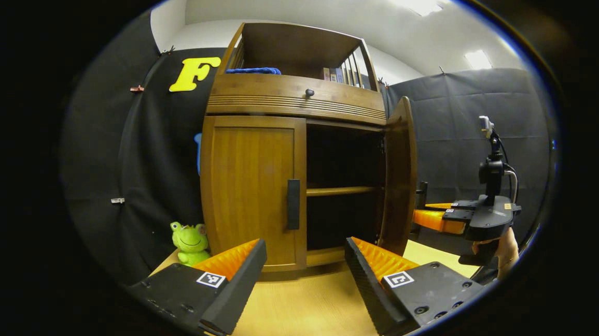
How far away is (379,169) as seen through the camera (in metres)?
0.53

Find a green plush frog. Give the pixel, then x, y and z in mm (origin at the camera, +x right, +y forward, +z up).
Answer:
(190, 243), at (-368, 412, -290)

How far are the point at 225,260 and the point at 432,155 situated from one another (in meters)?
1.38

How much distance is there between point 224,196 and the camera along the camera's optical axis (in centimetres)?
38.8

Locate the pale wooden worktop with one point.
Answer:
(305, 305)

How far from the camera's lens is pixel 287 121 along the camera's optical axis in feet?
1.41

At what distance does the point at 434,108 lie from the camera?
0.91 meters

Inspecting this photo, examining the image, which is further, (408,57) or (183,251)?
(408,57)

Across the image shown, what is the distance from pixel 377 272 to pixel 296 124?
0.42 metres

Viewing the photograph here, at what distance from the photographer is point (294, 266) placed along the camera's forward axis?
1.469ft

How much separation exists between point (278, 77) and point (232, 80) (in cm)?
14.1

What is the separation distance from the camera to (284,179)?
0.43 meters

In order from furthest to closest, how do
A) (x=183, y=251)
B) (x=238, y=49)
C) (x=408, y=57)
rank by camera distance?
(x=408, y=57), (x=238, y=49), (x=183, y=251)

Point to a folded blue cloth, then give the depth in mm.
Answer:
(253,70), 450 mm

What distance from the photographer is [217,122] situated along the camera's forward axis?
14.96 inches

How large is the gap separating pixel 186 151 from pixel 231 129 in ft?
1.71

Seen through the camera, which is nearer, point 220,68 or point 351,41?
point 220,68

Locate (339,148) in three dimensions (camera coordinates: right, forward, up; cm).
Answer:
(20.9, 83.2, 11.2)

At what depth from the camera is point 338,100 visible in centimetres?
46.6

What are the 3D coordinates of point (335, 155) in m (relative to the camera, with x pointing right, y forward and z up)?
(0.185, 0.839, 0.076)
